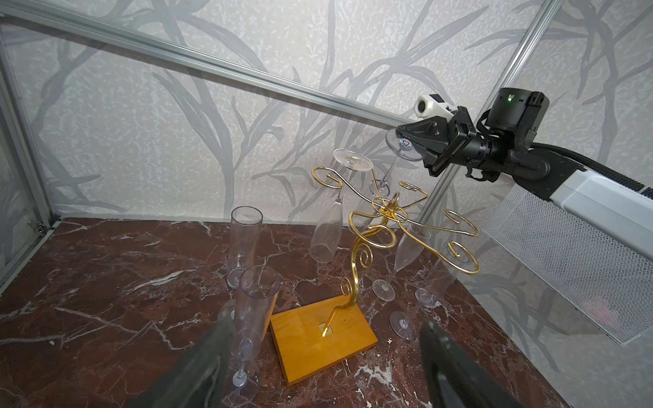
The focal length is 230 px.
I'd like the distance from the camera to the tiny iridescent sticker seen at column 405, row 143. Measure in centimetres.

Approximately 37.7 centimetres

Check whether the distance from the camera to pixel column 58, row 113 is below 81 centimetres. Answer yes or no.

Yes

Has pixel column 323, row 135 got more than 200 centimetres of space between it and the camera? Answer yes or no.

No

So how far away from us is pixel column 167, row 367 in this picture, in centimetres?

Approximately 37.4 centimetres

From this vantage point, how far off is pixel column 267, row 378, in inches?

Approximately 15.9 inches

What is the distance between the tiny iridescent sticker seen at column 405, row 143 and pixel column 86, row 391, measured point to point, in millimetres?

Approximately 585 millimetres

